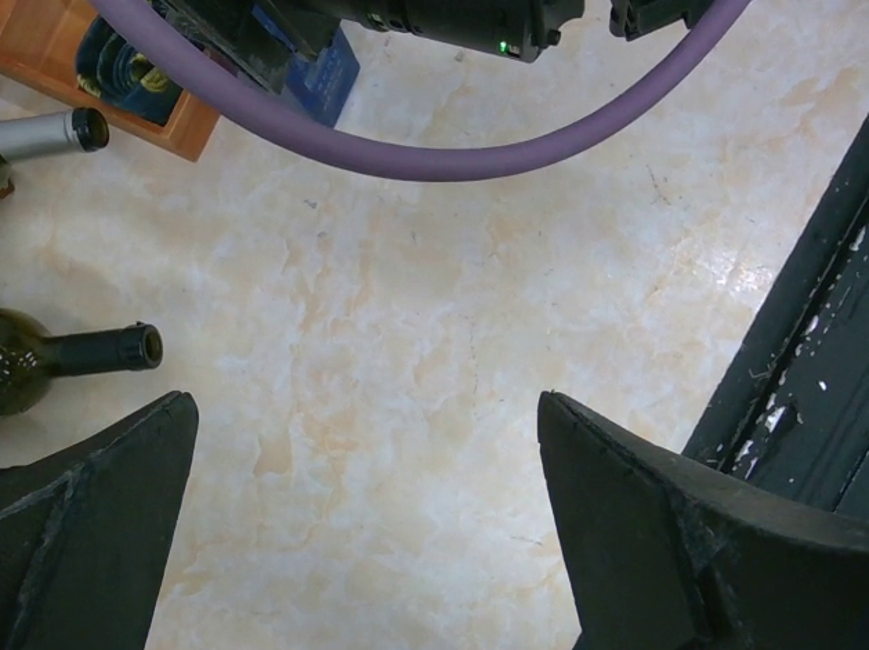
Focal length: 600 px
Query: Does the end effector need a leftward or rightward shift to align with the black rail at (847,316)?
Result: right
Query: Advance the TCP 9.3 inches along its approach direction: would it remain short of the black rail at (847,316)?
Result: no
